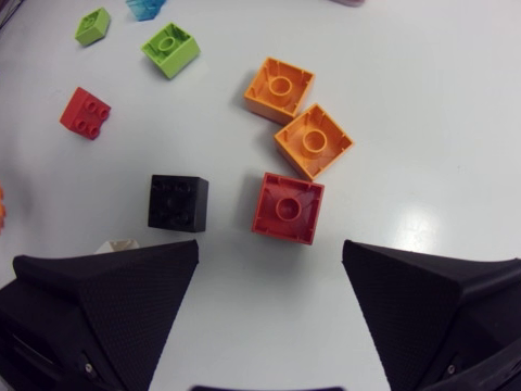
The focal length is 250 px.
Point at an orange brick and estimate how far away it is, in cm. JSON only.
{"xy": [277, 91], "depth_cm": 14.3}
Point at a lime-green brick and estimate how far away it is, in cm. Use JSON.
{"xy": [170, 48], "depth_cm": 14.4}
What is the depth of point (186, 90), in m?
0.161
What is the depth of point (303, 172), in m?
0.131
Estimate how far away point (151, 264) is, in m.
0.067
